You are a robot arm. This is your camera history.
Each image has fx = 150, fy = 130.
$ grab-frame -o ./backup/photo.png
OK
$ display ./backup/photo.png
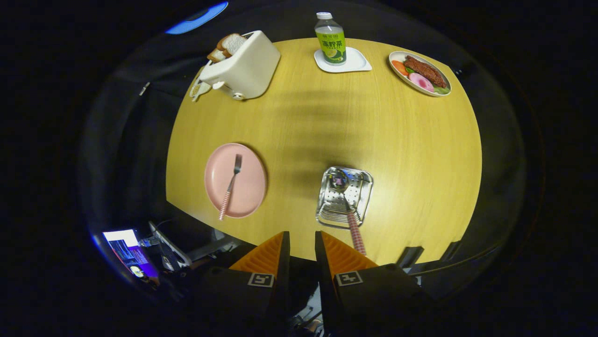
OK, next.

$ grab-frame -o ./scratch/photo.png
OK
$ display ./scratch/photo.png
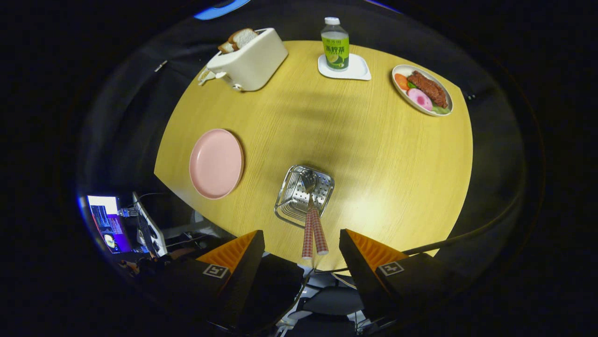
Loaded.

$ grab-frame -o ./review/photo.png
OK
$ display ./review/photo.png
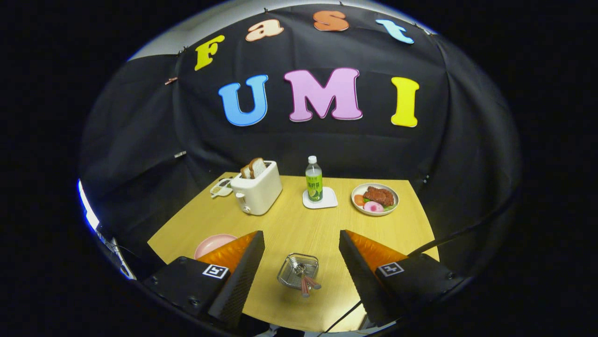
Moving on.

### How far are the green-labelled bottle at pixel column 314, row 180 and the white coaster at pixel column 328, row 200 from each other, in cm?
13.4 cm

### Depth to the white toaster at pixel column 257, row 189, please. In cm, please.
52.8 cm

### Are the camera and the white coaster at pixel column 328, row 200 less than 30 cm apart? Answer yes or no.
no

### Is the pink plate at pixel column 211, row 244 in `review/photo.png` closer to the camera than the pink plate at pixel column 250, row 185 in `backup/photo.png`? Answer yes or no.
no

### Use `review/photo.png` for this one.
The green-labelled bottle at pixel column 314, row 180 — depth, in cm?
55.1 cm

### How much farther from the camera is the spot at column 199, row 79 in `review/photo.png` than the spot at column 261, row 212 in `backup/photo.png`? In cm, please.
25.5 cm

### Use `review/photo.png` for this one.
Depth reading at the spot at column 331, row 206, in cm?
57.8 cm

